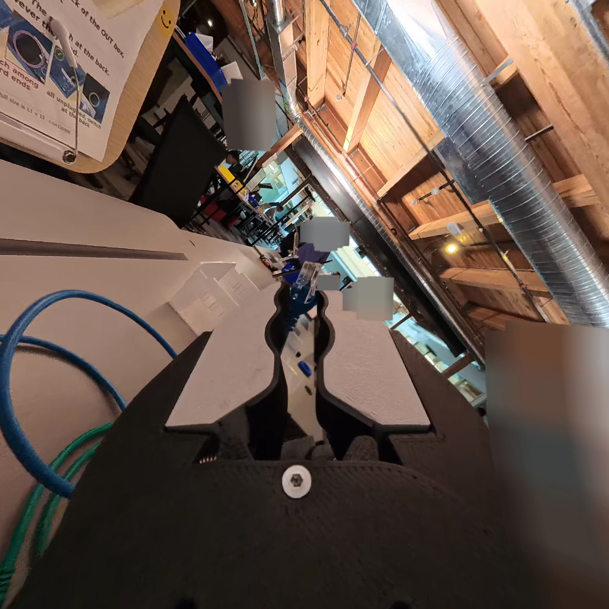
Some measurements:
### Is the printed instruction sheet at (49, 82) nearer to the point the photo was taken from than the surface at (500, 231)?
Yes

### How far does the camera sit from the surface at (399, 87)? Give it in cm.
366.6 cm

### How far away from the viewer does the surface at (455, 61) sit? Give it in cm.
190.9 cm

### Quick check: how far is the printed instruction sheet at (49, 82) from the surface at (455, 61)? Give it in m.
2.711 m

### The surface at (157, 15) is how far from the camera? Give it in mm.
259 mm

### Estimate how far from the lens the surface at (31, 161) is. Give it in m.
1.448 m

